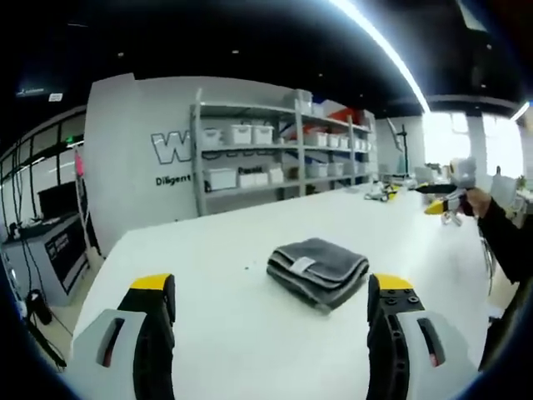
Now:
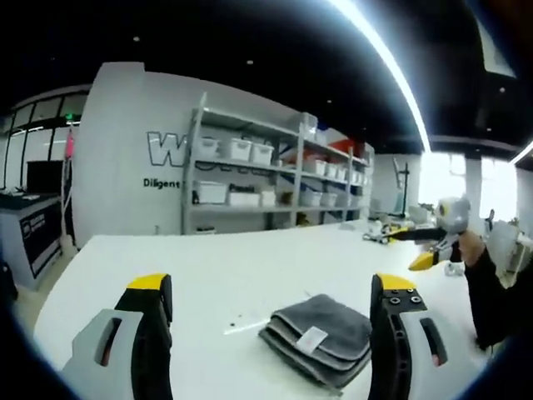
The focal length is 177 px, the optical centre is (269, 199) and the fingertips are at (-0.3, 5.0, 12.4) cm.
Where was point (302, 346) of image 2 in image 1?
[294, 269]
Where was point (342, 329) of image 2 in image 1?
[330, 258]
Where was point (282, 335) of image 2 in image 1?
[280, 263]
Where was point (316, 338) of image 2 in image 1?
[305, 263]
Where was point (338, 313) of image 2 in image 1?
[327, 248]
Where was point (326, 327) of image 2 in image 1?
[315, 258]
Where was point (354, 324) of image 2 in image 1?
[340, 256]
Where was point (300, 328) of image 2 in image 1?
[293, 258]
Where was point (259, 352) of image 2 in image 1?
[266, 284]
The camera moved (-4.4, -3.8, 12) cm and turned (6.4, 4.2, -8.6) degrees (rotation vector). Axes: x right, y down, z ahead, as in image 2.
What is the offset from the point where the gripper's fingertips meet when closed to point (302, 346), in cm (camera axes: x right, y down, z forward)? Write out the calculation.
In image 1: (294, 269)
Lens distortion: too large to triangulate
Depth ~ 18.6 cm
Right of the camera ~ 4.8 cm
Down from the camera ~ 21.2 cm
Offset = (right, down, depth) - fingertips = (4.8, 21.2, 18.6) - (-0.3, 5.0, 12.4) = (5.1, 16.2, 6.2) cm
Would the fingertips close on that exact spot? no
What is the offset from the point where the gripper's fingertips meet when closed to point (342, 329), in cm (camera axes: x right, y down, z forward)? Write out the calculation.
In image 1: (330, 258)
Lens distortion: too large to triangulate
Depth ~ 22.1 cm
Right of the camera ~ 12.4 cm
Down from the camera ~ 22.0 cm
Offset = (right, down, depth) - fingertips = (12.4, 22.0, 22.1) - (-0.3, 5.0, 12.4) = (12.7, 17.0, 9.7) cm
Would the fingertips close on that exact spot? no
